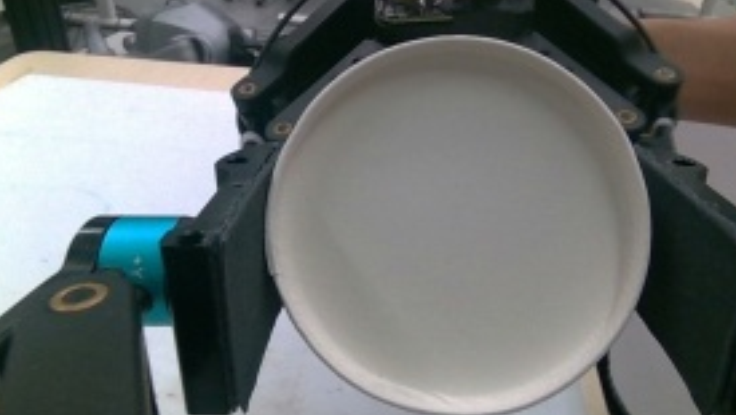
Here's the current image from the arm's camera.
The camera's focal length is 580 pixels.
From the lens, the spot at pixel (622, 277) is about 8.1 cm away.
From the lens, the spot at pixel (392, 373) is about 8.1 cm away.
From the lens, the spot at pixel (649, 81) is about 15.2 cm away.
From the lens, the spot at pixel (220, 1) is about 314.3 cm away.
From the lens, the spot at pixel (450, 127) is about 8.2 cm away.
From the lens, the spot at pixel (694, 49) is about 27.4 cm away.
